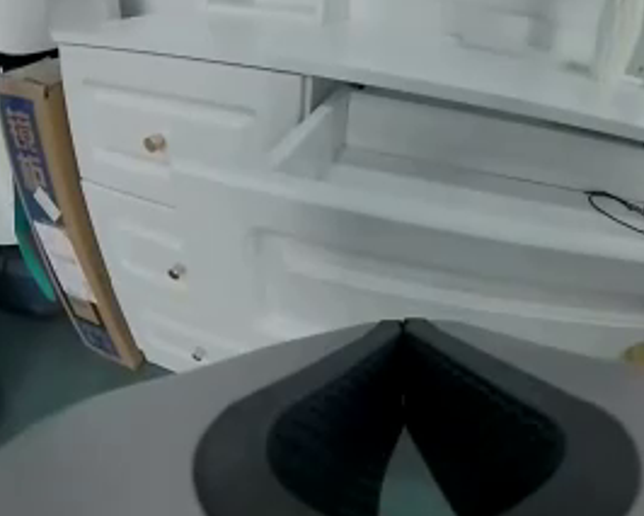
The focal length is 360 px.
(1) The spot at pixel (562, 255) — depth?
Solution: 0.166 m.
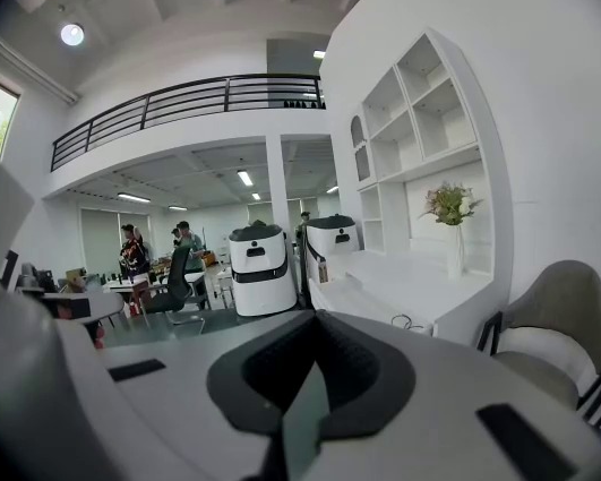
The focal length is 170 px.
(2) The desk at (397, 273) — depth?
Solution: 0.727 m.
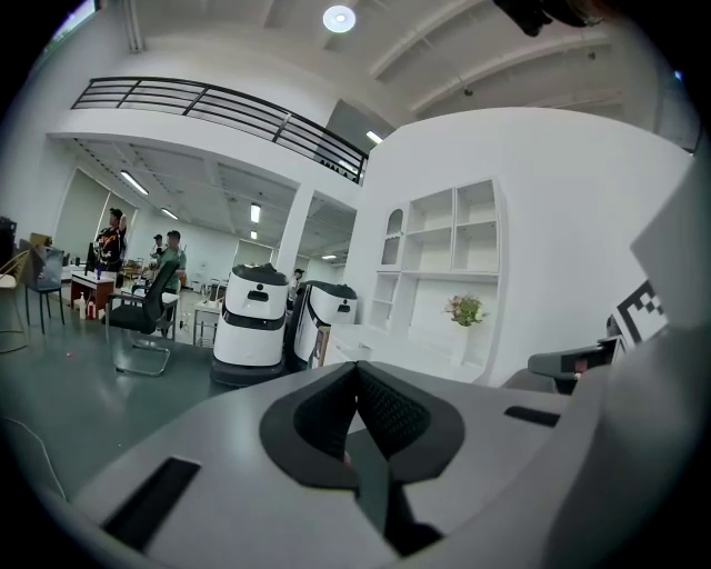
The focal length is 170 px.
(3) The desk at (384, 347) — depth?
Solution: 0.918 m.
